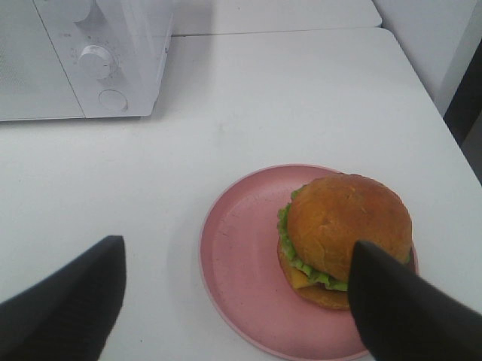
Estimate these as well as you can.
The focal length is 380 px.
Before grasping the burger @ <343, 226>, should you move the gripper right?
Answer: yes
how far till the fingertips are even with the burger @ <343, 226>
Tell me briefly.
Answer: Around 152 millimetres forward.
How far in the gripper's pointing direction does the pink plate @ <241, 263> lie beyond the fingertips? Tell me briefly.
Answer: That'd be 210 millimetres.
